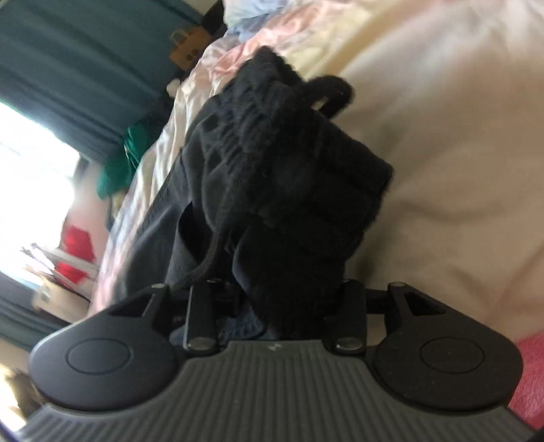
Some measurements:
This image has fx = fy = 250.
distance camera the point at (370, 108)
Use a full sentence. Answer: Measured from the camera, the point at (370, 108) is 16.6 centimetres away.
Between the point at (436, 273) and the point at (94, 156), which is nearer the lens? Use a full sentence. Answer: For the point at (94, 156) versus the point at (436, 273), closer to the camera is the point at (436, 273).
Compute the depth of the point at (481, 163) in camera coordinates. Use a full sentence. Answer: From the viewpoint of this photo, the point at (481, 163) is 9.9 centimetres away.
How do the point at (453, 222) and the point at (88, 204) compare, which is closer to the camera? Use a full sentence. Answer: Of the point at (453, 222) and the point at (88, 204), the one in front from the camera's view is the point at (453, 222).
